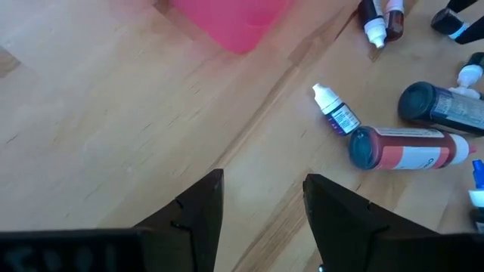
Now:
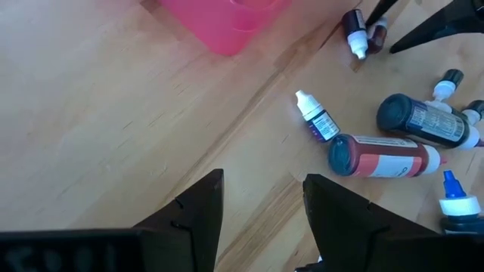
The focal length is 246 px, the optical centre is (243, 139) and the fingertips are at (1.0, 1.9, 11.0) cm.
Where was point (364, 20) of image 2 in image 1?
[380, 6]
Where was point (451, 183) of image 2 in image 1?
[480, 172]
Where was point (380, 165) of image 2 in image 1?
[405, 157]
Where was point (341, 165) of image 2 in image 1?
[363, 158]
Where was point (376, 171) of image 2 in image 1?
[401, 163]
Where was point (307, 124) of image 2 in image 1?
[325, 118]
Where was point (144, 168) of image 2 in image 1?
[164, 169]
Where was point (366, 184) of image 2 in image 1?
[390, 177]
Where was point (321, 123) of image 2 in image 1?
[340, 116]
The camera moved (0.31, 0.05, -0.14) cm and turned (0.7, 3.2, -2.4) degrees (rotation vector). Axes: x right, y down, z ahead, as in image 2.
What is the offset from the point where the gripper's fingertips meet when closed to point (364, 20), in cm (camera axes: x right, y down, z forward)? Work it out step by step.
Same point in image 1: (380, 6)
Lens distortion: small
Corrected for the turn = (380, 6) rotated by (-0.7, -3.2, 2.4) degrees = (367, 19)
Parallax in x = 367 - 364 = 3 px, too small to triangulate
Depth: about 24.1 cm
Right of the camera: about 11.9 cm
Down from the camera: about -11.9 cm
From the fingertips = (right, down, depth) - fingertips = (11.9, -11.9, 24.1) - (1.0, 1.9, 11.0) = (10.9, -13.8, 13.1) cm
If I closed now, would that point be between the fingertips? no
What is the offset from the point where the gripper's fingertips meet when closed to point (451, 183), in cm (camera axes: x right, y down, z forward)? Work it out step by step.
Same point in image 1: (480, 172)
Lens distortion: small
Corrected for the turn = (480, 172) rotated by (-0.7, -3.2, 2.4) degrees = (454, 183)
Parallax in x = 454 - 451 = 3 px, too small to triangulate
Depth: about 22.7 cm
Right of the camera: about 19.4 cm
Down from the camera: about 4.1 cm
From the fingertips = (right, down, depth) - fingertips = (19.4, 4.1, 22.7) - (1.0, 1.9, 11.0) = (18.4, 2.2, 11.7) cm
If I closed now, would that point be between the fingertips? no
